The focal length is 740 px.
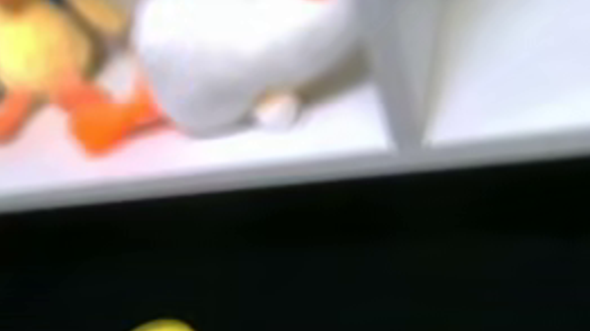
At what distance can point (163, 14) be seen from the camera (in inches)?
13.96

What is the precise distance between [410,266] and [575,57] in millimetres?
124

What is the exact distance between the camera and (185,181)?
0.367 m

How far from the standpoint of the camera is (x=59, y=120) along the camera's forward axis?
452mm

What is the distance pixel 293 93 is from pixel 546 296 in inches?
6.06

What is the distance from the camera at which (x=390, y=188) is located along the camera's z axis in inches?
17.56

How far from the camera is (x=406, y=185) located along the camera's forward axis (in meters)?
0.444

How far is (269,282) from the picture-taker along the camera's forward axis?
1.339ft

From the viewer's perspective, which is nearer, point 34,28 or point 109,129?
point 109,129

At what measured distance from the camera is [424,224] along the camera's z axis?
41.3cm

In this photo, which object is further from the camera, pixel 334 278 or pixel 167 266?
pixel 167 266

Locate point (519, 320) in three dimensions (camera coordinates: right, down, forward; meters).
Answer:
(0.099, 0.071, 0.343)

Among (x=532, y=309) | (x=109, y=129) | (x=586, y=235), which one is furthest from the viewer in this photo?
(x=109, y=129)

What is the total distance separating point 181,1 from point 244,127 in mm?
69

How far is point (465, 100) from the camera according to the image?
0.342 metres

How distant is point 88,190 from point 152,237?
9.9cm

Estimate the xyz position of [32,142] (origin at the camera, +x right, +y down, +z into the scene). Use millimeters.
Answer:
(-162, -14, 440)

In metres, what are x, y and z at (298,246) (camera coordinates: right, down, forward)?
(0.001, 0.047, 0.426)

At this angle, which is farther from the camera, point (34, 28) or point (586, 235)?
point (34, 28)

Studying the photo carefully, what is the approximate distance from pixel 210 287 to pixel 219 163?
3.69 inches

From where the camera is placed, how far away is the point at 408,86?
12.20 inches

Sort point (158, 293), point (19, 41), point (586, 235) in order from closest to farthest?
point (586, 235)
point (158, 293)
point (19, 41)

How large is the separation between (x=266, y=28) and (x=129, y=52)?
0.618 feet
